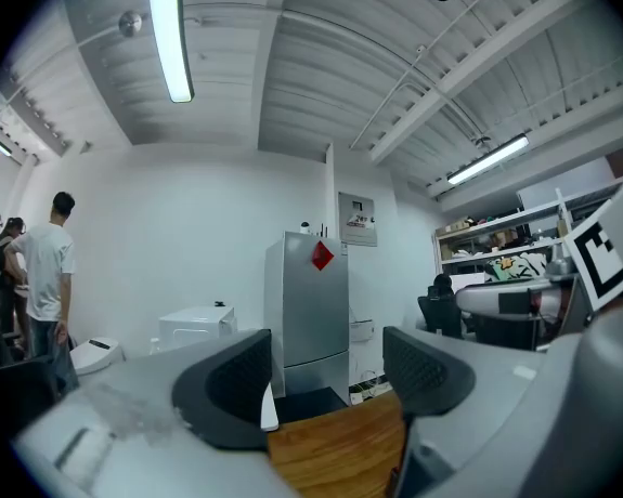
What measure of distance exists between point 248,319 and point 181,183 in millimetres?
1501

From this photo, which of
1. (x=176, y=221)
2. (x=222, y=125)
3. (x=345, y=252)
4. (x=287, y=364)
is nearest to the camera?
(x=287, y=364)

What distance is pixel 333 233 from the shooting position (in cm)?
159.3

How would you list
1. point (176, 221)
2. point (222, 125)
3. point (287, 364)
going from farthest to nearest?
point (222, 125), point (176, 221), point (287, 364)

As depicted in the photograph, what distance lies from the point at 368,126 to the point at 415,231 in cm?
163.1

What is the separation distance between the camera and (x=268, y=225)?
1.567 meters

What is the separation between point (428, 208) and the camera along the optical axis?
96.22 inches

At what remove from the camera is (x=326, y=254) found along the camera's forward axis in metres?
1.106

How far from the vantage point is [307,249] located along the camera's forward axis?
3.432ft

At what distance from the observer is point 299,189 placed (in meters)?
1.733

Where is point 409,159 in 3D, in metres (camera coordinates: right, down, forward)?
(1.382, -1.292, 1.929)

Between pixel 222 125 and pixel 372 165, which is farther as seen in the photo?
pixel 372 165

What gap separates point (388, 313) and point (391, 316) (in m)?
0.065

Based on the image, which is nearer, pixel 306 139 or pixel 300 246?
pixel 300 246

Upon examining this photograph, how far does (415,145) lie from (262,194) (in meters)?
1.992

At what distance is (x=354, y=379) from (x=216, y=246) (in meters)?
1.845

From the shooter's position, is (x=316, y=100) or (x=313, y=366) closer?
(x=313, y=366)

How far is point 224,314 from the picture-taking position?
2.627 ft

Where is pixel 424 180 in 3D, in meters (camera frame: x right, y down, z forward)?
(1.924, -1.192, 2.313)

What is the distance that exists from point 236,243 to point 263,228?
0.936ft

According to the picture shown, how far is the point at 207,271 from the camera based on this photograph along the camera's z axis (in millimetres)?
1339

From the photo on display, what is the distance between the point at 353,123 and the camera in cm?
150.5

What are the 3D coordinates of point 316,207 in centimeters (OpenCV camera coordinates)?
(5.7, -45.7, 175.4)
